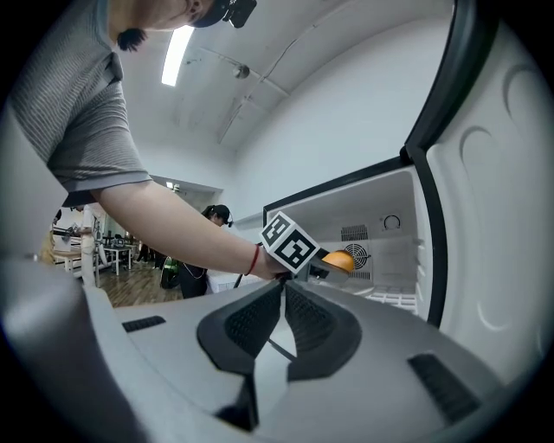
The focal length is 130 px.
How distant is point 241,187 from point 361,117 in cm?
208.1

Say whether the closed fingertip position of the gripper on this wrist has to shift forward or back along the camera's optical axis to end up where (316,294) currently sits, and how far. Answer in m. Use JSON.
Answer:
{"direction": "back", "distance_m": 0.028}

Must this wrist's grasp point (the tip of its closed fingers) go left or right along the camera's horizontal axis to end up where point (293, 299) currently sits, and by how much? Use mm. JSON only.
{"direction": "right", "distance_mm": 19}

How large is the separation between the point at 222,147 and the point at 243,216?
1.873 m

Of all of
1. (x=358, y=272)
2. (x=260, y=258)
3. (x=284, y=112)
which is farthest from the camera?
(x=284, y=112)

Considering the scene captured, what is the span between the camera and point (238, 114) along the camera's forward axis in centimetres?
202.9

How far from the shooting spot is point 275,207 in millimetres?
390

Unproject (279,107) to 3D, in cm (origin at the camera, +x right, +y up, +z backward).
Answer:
(1.7, 182.6, -179.3)

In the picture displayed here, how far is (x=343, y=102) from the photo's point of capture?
92.7 cm

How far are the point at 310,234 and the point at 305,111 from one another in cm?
158.4

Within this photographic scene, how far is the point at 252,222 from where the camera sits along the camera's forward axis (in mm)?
1974

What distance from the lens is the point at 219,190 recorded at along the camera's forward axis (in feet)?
8.877

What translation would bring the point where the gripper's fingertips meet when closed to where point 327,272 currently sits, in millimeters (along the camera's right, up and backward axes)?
(108, -58, -139)

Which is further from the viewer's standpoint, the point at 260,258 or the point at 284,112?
the point at 284,112

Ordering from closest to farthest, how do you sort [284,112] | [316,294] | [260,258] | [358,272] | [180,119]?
[316,294] < [260,258] < [358,272] < [284,112] < [180,119]

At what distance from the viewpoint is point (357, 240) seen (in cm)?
39.6

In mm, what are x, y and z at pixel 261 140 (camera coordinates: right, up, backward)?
(-280, 1331, -2055)

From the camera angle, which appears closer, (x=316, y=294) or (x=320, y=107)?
(x=316, y=294)

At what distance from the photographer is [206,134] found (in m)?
2.467

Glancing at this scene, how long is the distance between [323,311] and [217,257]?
0.614 ft

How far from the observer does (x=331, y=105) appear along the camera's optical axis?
1.025 metres

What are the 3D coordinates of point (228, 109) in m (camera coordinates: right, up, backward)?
(-0.965, 2.094, -2.009)

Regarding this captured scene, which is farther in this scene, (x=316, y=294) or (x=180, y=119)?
(x=180, y=119)

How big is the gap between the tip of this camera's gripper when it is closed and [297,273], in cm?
13.9

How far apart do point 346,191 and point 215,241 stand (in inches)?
10.31

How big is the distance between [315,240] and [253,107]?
256.2 cm

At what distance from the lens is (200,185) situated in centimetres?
238.0
